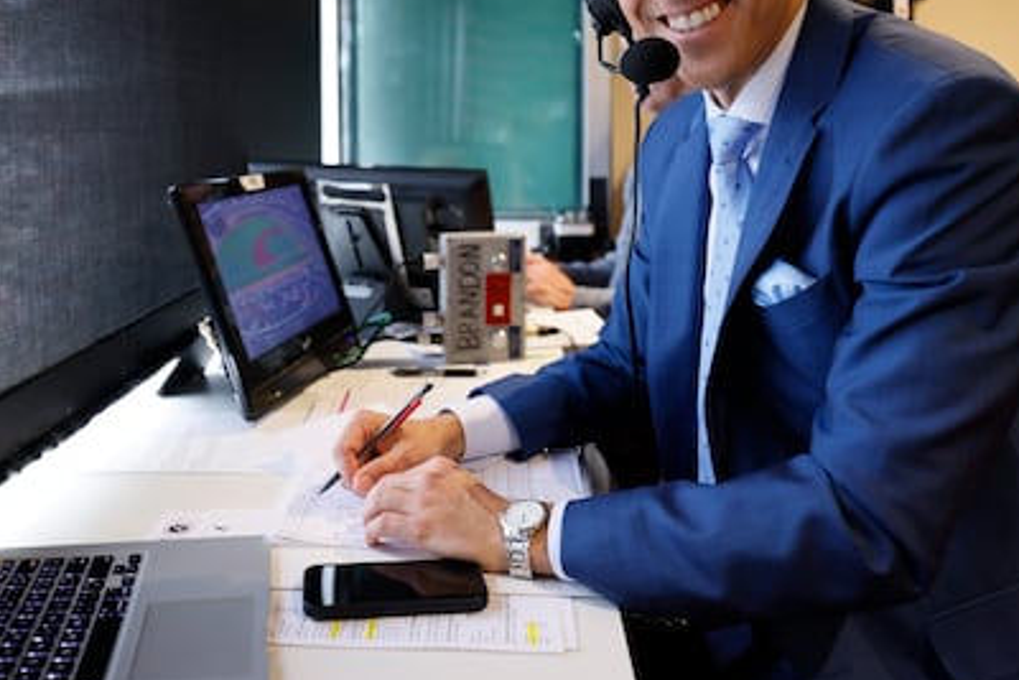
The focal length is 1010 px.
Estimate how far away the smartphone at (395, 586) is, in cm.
87.2
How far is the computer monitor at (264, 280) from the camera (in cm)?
151.4
